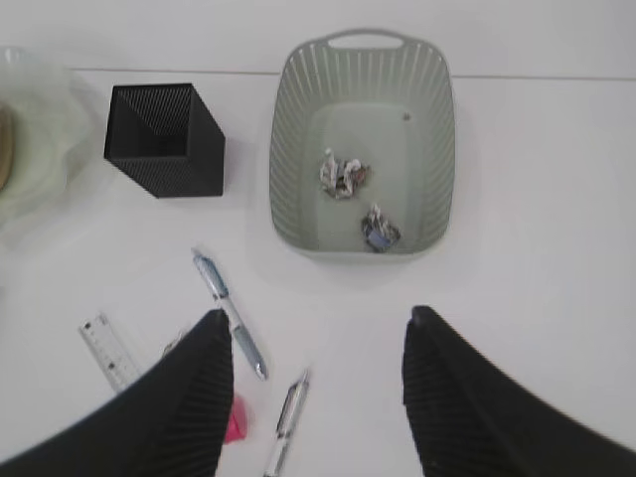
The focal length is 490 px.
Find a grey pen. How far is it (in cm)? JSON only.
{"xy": [206, 267], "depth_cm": 48.4}
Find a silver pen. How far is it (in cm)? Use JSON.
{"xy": [296, 393], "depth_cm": 44.2}
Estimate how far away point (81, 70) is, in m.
0.571
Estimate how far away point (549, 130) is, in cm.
50.0
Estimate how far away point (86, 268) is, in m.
0.504
